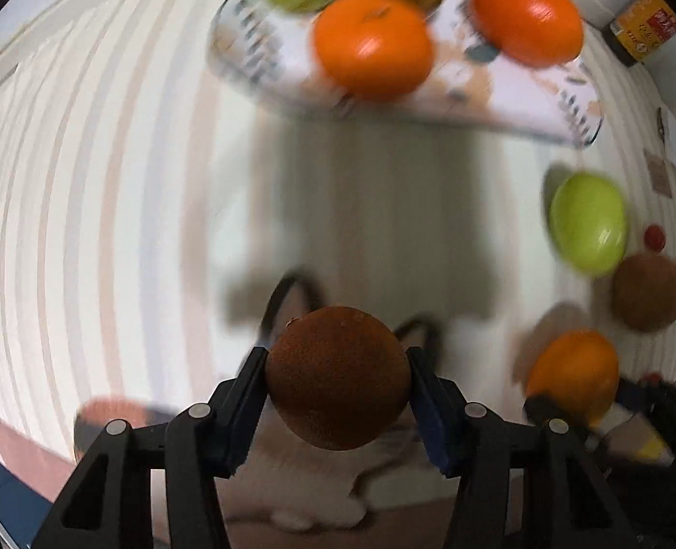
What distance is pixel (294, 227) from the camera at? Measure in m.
0.141 meters
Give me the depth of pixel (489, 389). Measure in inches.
5.7 inches
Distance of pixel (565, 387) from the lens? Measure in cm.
10.5 centimeters
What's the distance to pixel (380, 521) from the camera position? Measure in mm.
138 millimeters
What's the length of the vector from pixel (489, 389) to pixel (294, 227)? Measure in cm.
13.8 centimeters
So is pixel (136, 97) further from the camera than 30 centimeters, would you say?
no
